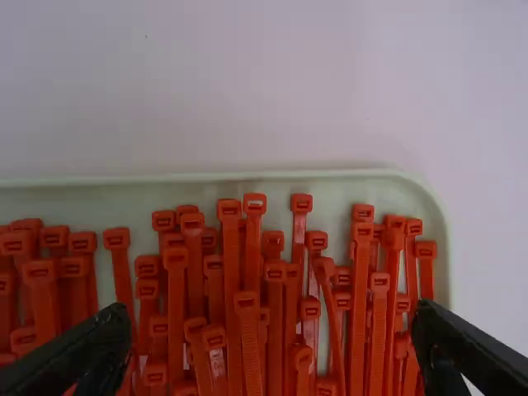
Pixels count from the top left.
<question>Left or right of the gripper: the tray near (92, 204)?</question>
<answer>left</answer>
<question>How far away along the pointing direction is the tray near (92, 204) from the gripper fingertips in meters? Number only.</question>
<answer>0.046</answer>
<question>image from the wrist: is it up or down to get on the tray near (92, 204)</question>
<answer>up</answer>
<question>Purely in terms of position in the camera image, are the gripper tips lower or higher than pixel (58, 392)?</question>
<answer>higher</answer>
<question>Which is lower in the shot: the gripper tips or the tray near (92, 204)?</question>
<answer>the gripper tips</answer>
